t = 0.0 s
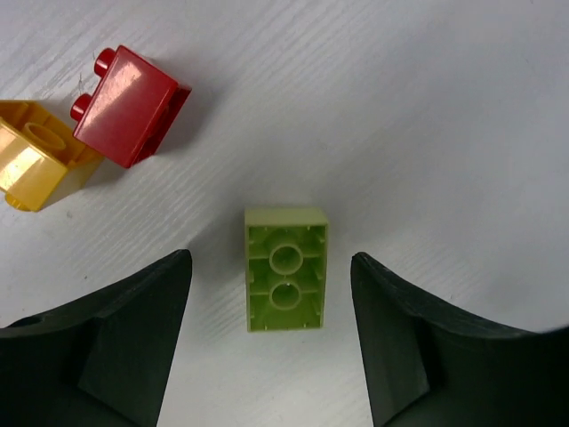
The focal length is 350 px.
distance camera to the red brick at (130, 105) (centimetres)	10.2
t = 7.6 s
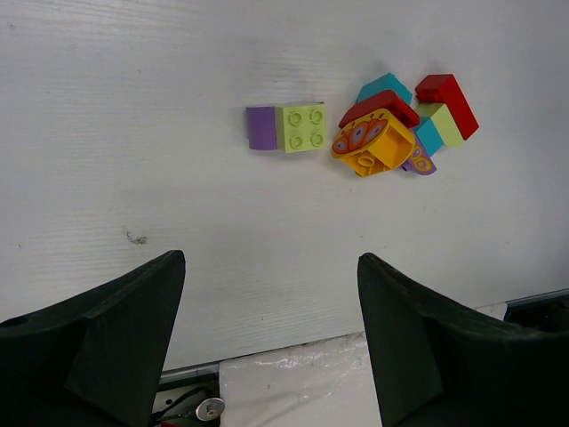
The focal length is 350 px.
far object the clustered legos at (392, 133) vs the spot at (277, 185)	spot at (277, 185)
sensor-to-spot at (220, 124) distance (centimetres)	27.8
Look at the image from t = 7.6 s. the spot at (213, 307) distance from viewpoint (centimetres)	32.9
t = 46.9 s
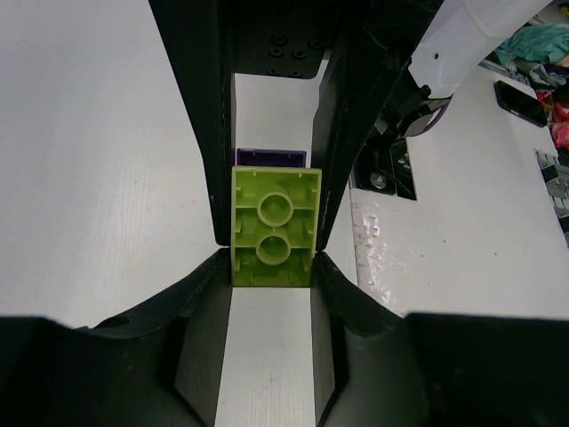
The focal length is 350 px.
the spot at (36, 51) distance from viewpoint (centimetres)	40.4
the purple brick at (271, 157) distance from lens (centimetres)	15.4
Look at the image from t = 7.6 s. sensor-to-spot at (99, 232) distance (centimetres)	27.3
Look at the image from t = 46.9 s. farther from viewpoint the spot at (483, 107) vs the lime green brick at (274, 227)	spot at (483, 107)
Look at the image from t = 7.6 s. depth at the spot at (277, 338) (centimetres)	36.6
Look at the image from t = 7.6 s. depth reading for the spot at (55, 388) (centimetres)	6.7
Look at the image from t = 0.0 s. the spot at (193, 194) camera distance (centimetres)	14.3
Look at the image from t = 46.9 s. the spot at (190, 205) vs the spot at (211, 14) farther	spot at (190, 205)
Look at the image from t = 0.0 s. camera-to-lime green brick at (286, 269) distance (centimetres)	13.6
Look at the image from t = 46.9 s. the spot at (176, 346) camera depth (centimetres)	7.2
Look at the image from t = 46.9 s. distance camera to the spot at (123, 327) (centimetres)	7.0
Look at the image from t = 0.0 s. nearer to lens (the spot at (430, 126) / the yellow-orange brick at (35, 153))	yellow-orange brick at (35, 153)
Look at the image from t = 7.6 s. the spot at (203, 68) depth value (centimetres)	26.1
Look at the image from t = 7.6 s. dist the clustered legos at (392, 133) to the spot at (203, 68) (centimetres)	15.1
